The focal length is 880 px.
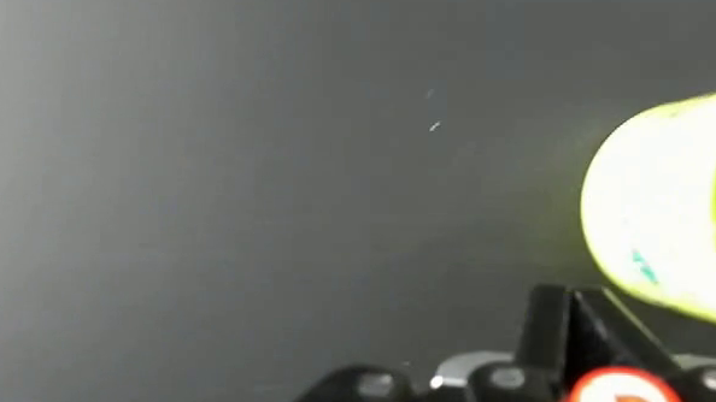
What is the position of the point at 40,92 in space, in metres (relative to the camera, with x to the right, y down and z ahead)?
(-0.114, -0.039, 0.329)

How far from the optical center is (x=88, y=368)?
1.083ft

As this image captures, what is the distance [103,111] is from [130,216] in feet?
0.129

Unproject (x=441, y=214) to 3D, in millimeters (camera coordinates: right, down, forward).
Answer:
(33, 6, 348)

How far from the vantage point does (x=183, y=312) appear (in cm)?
33.5

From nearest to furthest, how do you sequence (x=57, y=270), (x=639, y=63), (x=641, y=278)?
(x=641, y=278) < (x=57, y=270) < (x=639, y=63)

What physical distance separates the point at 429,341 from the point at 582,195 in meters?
0.086

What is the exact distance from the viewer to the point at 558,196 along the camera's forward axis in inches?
13.96

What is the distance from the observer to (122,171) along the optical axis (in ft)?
1.090

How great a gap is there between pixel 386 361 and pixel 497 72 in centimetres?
12.3

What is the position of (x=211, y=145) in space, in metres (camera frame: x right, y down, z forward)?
(-0.054, -0.021, 0.337)

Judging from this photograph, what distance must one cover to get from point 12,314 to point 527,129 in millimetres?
207

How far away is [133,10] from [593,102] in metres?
0.182

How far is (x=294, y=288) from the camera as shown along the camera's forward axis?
1.116 ft

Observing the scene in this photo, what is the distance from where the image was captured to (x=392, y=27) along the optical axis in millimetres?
346

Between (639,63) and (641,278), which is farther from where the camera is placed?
(639,63)

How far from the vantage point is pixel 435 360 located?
34.7cm

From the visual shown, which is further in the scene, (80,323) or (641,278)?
(80,323)

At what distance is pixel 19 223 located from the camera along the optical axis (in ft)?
1.074

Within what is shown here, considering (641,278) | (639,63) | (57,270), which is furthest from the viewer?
(639,63)

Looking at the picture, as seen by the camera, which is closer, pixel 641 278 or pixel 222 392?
pixel 641 278

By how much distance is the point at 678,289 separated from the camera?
0.892 feet

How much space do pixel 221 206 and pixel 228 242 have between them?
14 mm
